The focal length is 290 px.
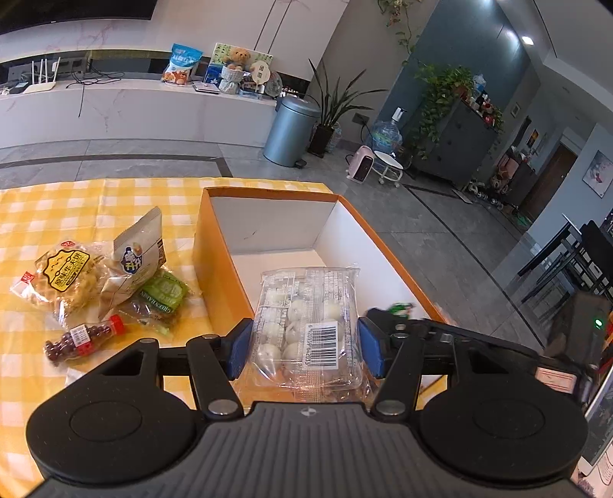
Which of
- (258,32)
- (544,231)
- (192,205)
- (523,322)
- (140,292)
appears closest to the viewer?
(140,292)

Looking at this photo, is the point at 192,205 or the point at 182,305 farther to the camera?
the point at 192,205

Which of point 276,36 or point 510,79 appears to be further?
point 510,79

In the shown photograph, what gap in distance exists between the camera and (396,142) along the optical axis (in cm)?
221.3

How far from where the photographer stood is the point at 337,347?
12.7 centimetres

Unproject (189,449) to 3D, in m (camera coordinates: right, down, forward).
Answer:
(-0.026, 0.042, 0.047)

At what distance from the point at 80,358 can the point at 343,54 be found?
223.4cm

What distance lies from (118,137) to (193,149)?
46.5 cm

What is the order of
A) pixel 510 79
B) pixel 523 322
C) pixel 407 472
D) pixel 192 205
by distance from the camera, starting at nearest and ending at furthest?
pixel 407 472 < pixel 192 205 < pixel 523 322 < pixel 510 79

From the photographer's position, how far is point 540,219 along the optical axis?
3.076 meters

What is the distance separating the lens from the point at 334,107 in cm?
183.7

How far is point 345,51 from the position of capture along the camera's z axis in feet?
5.604

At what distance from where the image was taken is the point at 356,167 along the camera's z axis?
1880 millimetres

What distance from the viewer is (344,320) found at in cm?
13.9

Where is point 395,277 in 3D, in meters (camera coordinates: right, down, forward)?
(0.112, 0.030, 0.362)

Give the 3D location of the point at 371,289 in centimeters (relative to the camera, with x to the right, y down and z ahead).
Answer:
(8.8, 5.0, 40.0)

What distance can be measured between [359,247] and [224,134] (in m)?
1.476

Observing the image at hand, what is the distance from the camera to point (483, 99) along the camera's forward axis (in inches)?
96.29

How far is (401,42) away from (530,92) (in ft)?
9.506

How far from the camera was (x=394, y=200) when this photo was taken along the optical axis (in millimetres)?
1967

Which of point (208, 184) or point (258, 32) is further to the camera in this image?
point (258, 32)

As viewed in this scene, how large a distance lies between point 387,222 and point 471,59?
2180 mm

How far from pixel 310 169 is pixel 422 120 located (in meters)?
1.401
